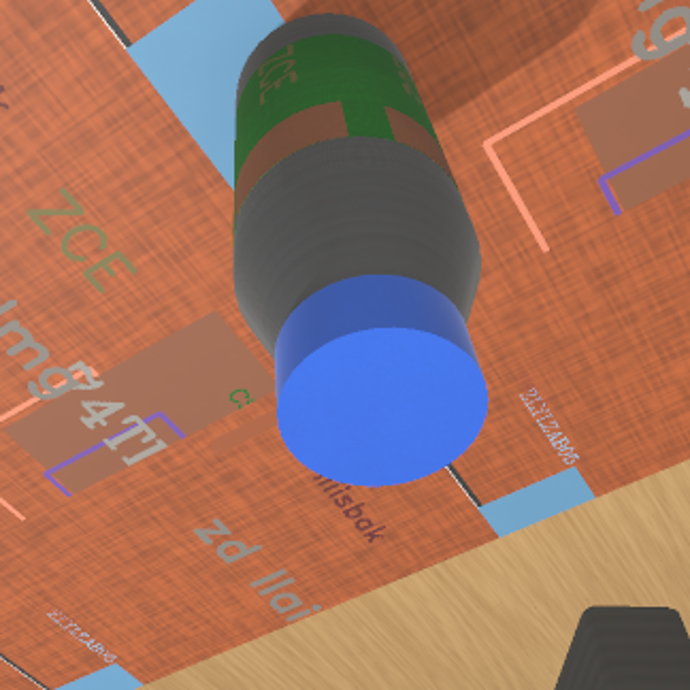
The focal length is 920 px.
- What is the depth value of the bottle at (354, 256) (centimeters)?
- Maybe 13.7 cm.
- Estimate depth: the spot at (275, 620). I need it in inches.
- The spot at (275, 620) sits about 13.6 in away.
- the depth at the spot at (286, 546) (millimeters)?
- It's about 320 mm away.
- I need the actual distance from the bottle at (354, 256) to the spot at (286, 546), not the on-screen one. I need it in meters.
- That's roughly 0.202 m.
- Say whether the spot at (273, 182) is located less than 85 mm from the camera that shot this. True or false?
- false
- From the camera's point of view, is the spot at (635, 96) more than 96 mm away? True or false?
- true
